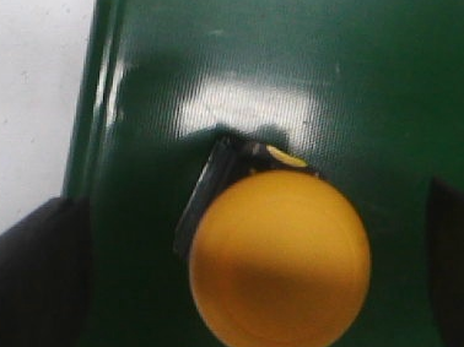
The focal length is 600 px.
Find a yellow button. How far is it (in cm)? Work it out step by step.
Position in the image: (279, 263)
Edge pixels: (189, 266), (370, 266)
Size in pixels = 370 - 189 = 181 px
Real size ≈ 4.2 cm
Distance = focal length × real size / size in pixels = 600 × 4.2 / 181 = 13.9 cm
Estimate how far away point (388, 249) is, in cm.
20.5
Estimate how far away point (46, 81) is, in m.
0.253
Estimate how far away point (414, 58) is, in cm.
20.5
